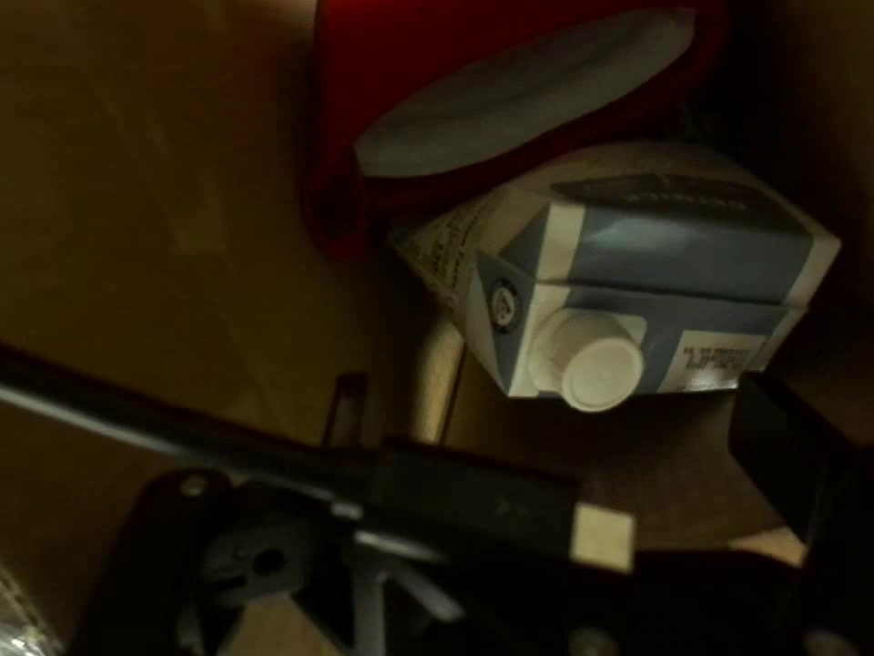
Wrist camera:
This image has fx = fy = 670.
1. the white cap how wide
No need to be exact.
3 centimetres
2. Estimate how far from the lens the white cap is. No need to be exact.
19 centimetres
